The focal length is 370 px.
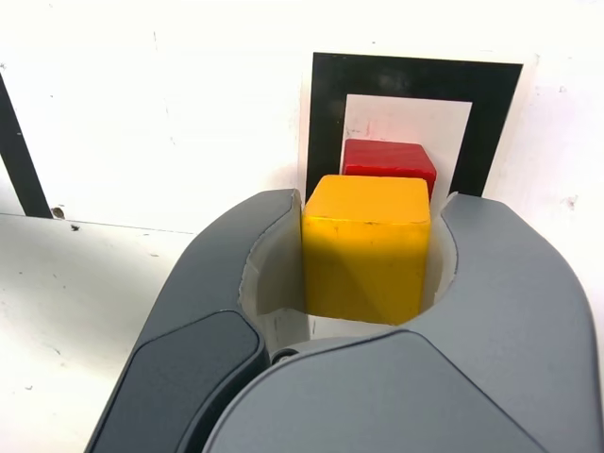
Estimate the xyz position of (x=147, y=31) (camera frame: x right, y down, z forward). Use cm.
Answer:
(-7.5, -9.7, 18.1)

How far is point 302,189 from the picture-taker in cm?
21.4

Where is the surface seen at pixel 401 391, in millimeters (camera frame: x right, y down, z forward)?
(15, 24, 54)

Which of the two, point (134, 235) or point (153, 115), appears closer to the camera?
point (153, 115)

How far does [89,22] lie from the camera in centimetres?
18.1

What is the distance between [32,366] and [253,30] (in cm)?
35.2

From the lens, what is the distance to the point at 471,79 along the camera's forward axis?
0.175 meters

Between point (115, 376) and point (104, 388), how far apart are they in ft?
0.087

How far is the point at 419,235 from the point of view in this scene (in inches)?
4.18

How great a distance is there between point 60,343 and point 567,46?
40.0 centimetres

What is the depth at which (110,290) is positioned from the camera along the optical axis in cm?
27.3

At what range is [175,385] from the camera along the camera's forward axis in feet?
0.206

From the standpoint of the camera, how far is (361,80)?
18.1 cm

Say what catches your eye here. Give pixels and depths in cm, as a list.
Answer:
- straight black tape strip (22,159): 22.5 cm
- red cube (389,156): 17.0 cm
- yellow cube (366,245): 11.1 cm

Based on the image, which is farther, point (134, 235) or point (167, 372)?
point (134, 235)

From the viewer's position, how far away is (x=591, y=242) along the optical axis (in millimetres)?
209

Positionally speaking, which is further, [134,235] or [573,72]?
[134,235]

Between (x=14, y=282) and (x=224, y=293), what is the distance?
0.943ft
